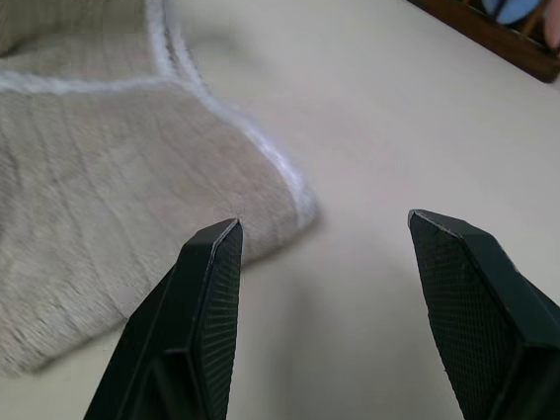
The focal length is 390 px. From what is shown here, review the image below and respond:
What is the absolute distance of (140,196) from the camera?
0.507 ft

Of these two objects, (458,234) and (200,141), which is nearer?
(458,234)

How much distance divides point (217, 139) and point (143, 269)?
0.073 metres

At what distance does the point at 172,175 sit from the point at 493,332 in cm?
13.3

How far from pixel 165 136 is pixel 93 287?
0.077 m

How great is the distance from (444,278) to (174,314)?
0.053 meters

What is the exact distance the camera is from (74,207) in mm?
148

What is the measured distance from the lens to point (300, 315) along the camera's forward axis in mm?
135

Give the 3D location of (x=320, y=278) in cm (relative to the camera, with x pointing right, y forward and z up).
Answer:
(1.5, 14.7, -2.6)

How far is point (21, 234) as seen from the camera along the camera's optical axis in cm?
13.8

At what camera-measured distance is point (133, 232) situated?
144 mm

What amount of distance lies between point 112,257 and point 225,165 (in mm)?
60

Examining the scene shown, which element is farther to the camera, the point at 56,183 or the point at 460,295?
the point at 56,183

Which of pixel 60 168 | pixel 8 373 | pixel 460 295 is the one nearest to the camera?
pixel 460 295

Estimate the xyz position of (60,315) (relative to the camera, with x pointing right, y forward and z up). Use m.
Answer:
(-0.070, 0.125, -0.034)

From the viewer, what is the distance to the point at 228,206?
15.6 centimetres

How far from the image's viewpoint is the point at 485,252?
70 mm

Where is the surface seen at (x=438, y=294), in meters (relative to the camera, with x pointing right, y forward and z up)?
(0.034, 0.083, -0.018)

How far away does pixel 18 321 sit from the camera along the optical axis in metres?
0.122

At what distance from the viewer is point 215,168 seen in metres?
0.168

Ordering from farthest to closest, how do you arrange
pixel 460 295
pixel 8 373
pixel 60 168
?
pixel 60 168 → pixel 8 373 → pixel 460 295

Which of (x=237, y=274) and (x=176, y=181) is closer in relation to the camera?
(x=237, y=274)

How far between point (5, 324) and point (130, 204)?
0.056 metres
